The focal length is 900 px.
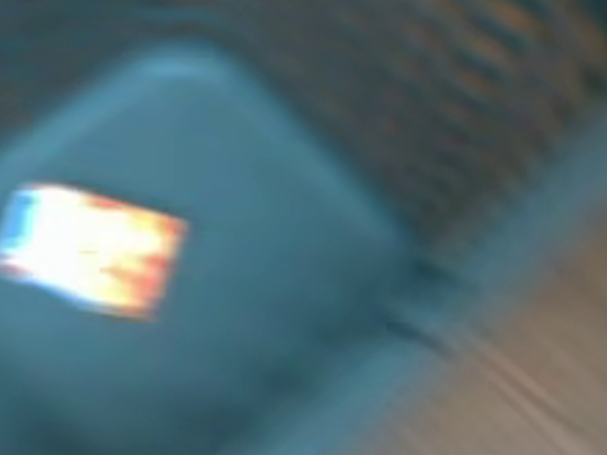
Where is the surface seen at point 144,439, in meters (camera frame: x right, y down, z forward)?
(-0.079, 0.107, 0.455)

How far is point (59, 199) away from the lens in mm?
477

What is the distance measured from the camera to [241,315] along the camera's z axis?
19.16 inches

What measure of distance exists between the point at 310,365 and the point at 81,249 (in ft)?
0.431

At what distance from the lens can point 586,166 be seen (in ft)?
0.802

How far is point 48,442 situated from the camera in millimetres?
451

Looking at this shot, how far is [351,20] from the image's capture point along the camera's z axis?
43.9 cm

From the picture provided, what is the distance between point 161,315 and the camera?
0.484m

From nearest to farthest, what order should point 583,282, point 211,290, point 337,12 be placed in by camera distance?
point 337,12, point 211,290, point 583,282

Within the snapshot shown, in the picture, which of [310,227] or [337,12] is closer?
[337,12]

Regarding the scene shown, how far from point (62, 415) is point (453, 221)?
22.1 centimetres

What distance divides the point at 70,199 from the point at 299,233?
0.123 metres

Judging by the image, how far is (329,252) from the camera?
50.6 centimetres

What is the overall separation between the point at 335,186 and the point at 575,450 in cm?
20.6

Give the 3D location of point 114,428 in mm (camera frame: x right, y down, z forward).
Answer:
(-94, 102, 457)

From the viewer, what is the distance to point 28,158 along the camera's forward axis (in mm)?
515

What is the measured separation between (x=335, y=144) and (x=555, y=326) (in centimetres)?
17.2

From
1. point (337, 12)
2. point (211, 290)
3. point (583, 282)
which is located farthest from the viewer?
point (583, 282)

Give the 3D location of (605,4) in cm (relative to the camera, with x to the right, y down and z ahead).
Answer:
(10.1, -7.5, 29.7)

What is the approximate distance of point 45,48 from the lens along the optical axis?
19.25 inches

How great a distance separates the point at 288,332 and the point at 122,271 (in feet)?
0.300

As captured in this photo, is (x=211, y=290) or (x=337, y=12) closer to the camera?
(x=337, y=12)
